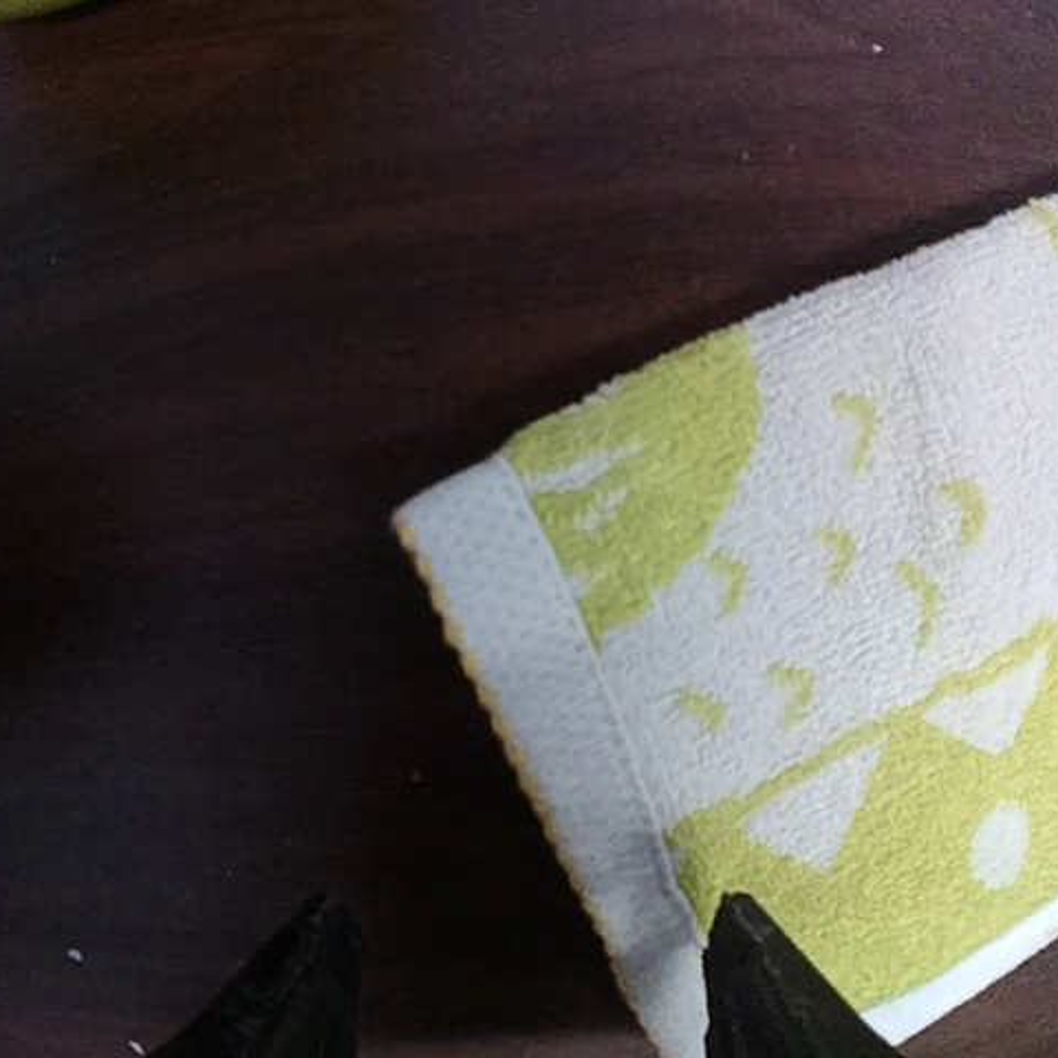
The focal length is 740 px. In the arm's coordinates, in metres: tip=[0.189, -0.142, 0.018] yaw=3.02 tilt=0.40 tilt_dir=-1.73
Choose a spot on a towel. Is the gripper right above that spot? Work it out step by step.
Towel: pixel (827, 611)
Spot straight below the gripper: (527, 894)
Gap right in the image ≈ 0.041 m
Gap up in the image ≈ 0.045 m
Image right, in the arm's axes = (cos(yaw), sin(yaw)) = (cos(3.02), sin(3.02)) = (-0.993, 0.121)
Image up, in the arm's axes = (-sin(yaw), cos(yaw)) = (-0.121, -0.993)
Move = gap right · image right + gap up · image up = 0.041 · (-0.993, 0.121) + 0.045 · (-0.121, -0.993) = (-0.046, -0.040) m
Target = tip + move = (0.189, -0.142) + (-0.046, -0.040) = (0.143, -0.182) m
Length of the move = √((-0.046)² + (-0.040)²) = 0.061 m
Lined up (within 0.02 m)? 0.061 ≥ 0.02, so no
